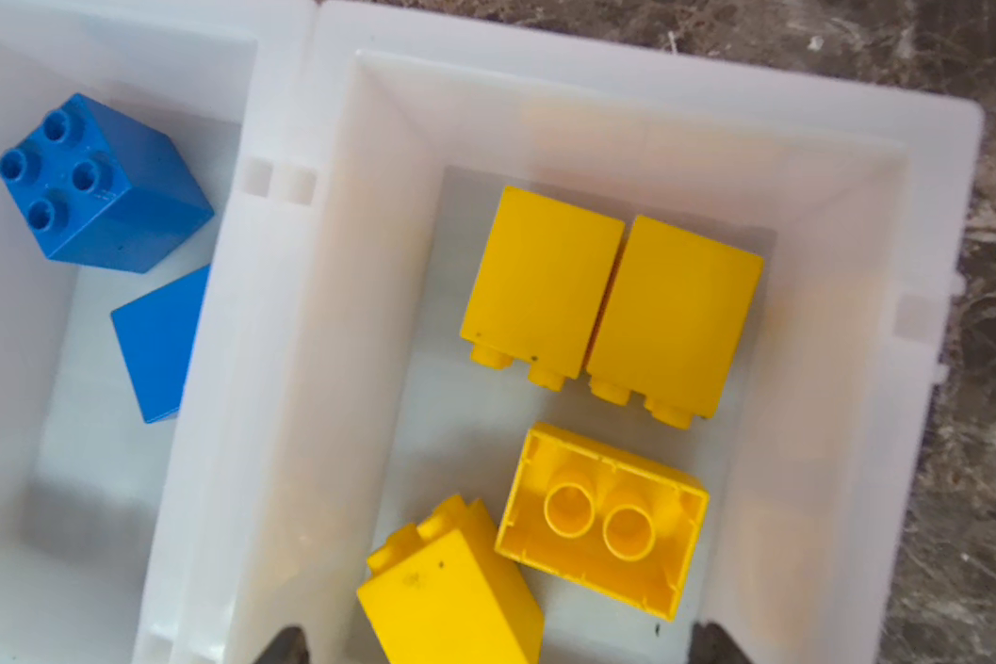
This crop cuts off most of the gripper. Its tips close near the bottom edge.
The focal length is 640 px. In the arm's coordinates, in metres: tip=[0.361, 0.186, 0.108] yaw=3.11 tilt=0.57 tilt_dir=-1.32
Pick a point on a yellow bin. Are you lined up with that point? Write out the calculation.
Yellow bin: at (932, 226)
Spot straight below the gripper: (538, 529)
Offset right in the picture ≈ 0.071 m
Offset up in the picture ≈ 0.061 m
Picture right, in the arm's axes = (cos(yaw), sin(yaw)) = (cos(3.11), sin(3.11)) = (-1.000, 0.032)
Picture up, in the arm's axes = (-sin(yaw), cos(yaw)) = (-0.032, -1.000)
Move = offset right × picture right + offset up × picture up = 0.071 × (-1.000, 0.032) + 0.061 × (-0.032, -1.000) = (-0.073, -0.059) m
Goal = tip + move = (0.361, 0.186) + (-0.073, -0.059) = (0.288, 0.127) m
Distance to move = √((-0.073)² + (-0.059)²) = 0.094 m
Lined up (within 0.02 m)? 0.094 ≥ 0.02, so no
